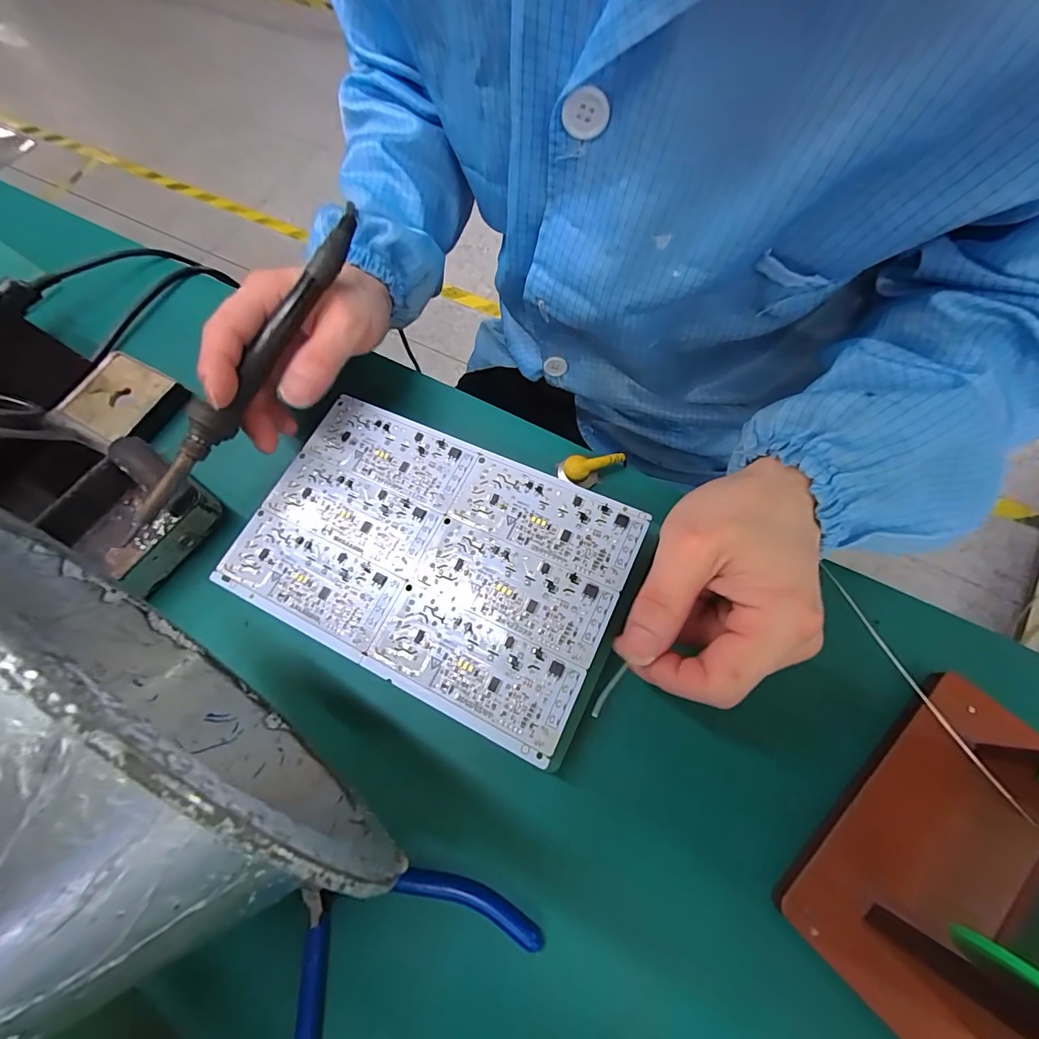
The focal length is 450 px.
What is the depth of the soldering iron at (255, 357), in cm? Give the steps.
Opposite edges: (351, 242), (132, 524)
Actual size across the line of sight ≈ 19.0 cm
Size in pixels = √((351 - 132)² + (524 - 242)²) = 357 px
Distance from the camera = focal length · actual size / size in pixels = 450 · 19.0 / 357 = 23.9 cm
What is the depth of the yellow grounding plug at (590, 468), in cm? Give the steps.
Opposite edges: (558, 468), (623, 464)
Actual size across the line of sight ≈ 4.0 cm
Size in pixels = √((623 - 558)² + (468 - 464)²) = 65 px
Distance from the camera = focal length · actual size / size in pixels = 450 · 4.0 / 65 = 27.7 cm
